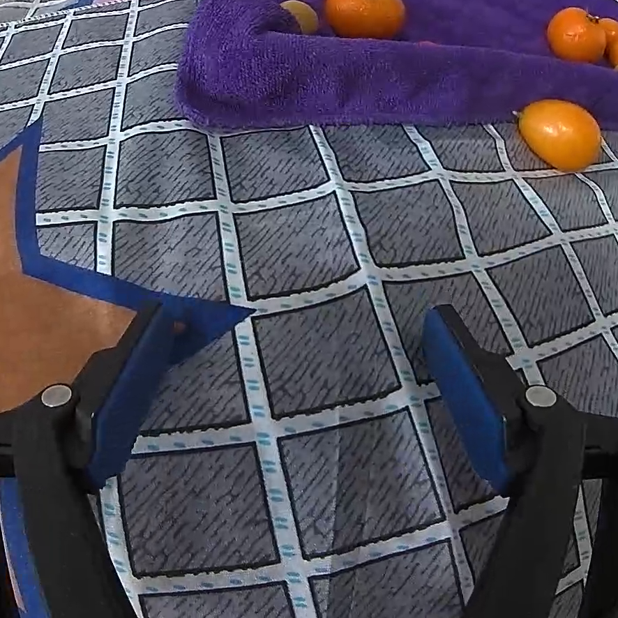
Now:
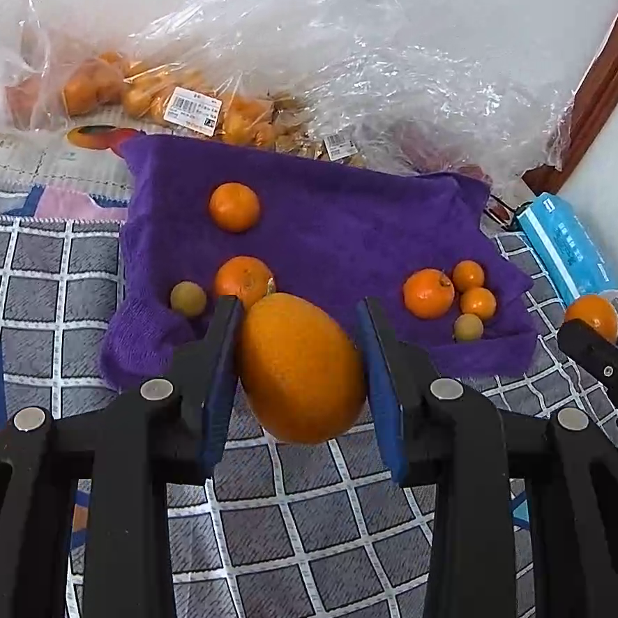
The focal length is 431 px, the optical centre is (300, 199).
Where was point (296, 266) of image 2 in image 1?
[416, 14]
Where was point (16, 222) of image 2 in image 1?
[69, 14]
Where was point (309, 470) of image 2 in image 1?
[500, 222]
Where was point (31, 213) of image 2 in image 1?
[88, 3]
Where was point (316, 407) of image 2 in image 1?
moved
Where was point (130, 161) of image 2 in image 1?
out of view
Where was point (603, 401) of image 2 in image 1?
out of view
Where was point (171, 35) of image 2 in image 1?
out of view
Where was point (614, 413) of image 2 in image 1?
out of view
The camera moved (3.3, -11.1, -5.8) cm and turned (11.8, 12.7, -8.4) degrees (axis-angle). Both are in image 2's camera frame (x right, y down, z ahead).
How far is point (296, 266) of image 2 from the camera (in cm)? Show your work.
In image 1: (416, 14)
Lens distortion: too large to triangulate
Estimated depth ≈ 34.2 cm
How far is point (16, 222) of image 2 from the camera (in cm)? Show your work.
In image 1: (69, 14)
Lens distortion: too large to triangulate
Estimated depth ≈ 26.8 cm
